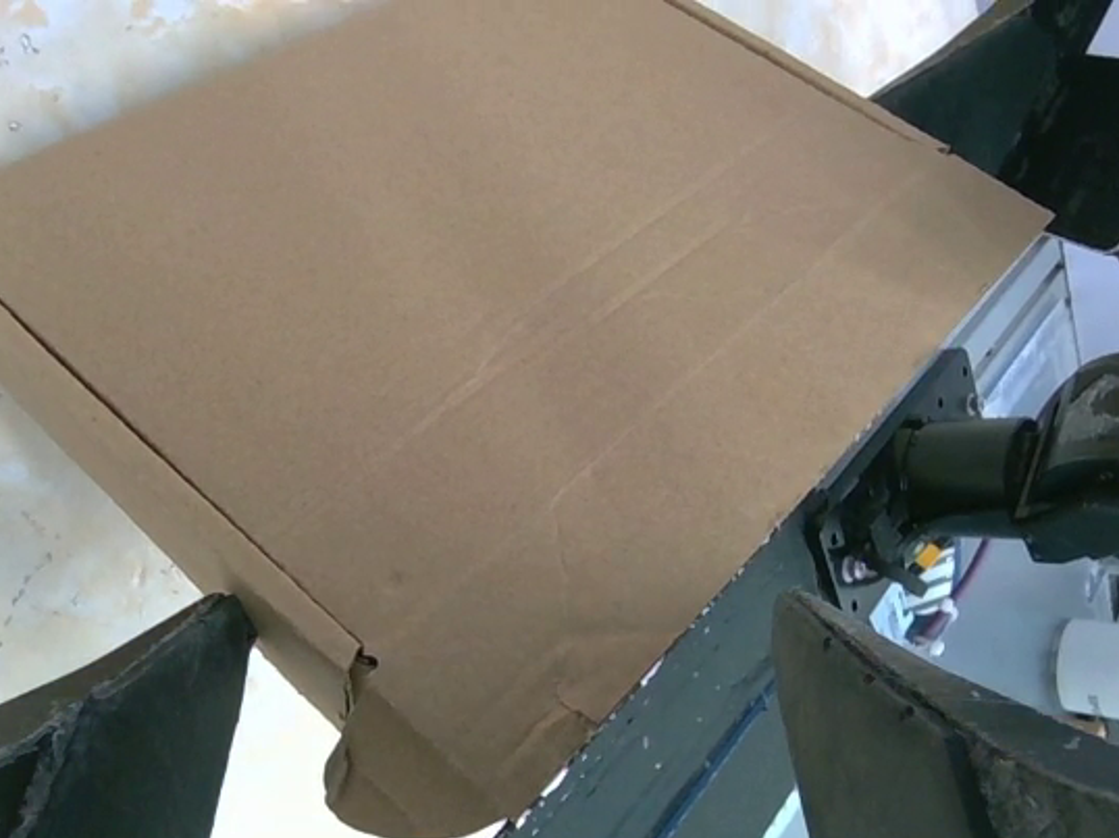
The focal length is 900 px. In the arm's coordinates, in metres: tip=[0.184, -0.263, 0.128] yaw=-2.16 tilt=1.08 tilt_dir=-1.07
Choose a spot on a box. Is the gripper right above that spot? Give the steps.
Box: pixel (454, 310)
Going straight down, the gripper lands at: (509, 615)
Error right in the picture ≈ 0.002 m
Error up in the picture ≈ 0.055 m
Picture right, in the arm's axes = (cos(yaw), sin(yaw)) = (cos(-2.16), sin(-2.16)) = (-0.556, -0.831)
Picture up, in the arm's axes = (-sin(yaw), cos(yaw)) = (0.831, -0.556)
Move = error right * picture right + error up * picture up = 0.002 * (-0.556, -0.831) + 0.055 * (0.831, -0.556) = (0.045, -0.032) m
New position = tip + move = (0.184, -0.263) + (0.045, -0.032) = (0.229, -0.295) m
Distance to move = sqrt(0.045^2 + (-0.032)^2) = 0.055 m
Lined up (within 0.02 m)? 0.055 >= 0.02, so no
